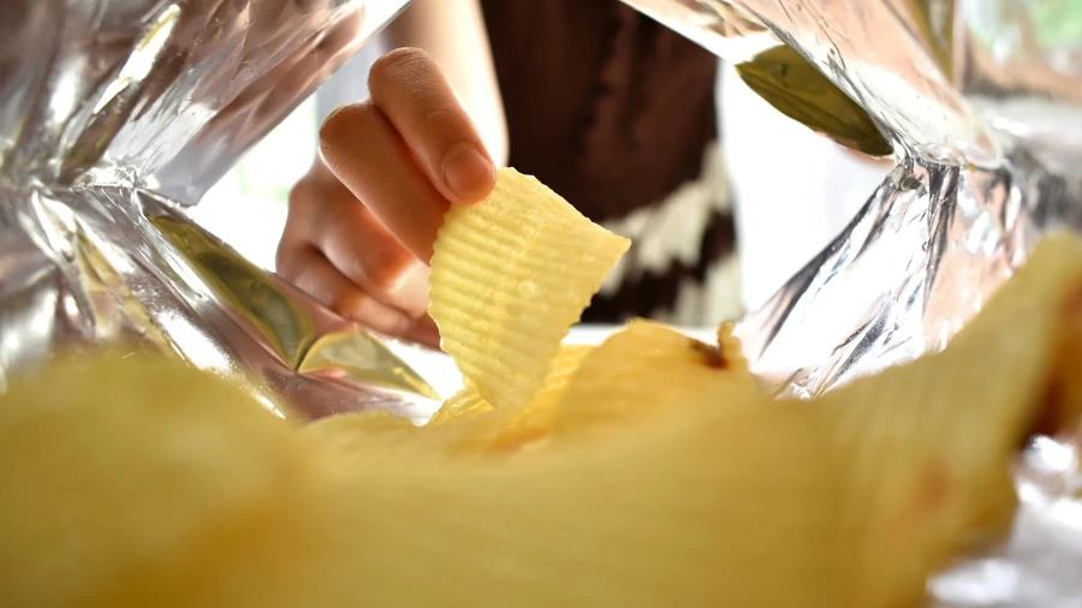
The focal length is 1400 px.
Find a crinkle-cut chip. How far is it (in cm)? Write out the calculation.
Pixel: (513, 284)
Opposite edges: (480, 392), (547, 188)
Size in the image = √((547 − 480)² + (392 − 188)²) = 215 px
True size ≈ 5.0 cm
Distance from the camera = focal length × true size / size in the image = 1400 × 5.0 / 215 = 32.6 cm
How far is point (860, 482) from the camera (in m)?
0.23
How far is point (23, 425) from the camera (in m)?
0.22
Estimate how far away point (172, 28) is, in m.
0.31
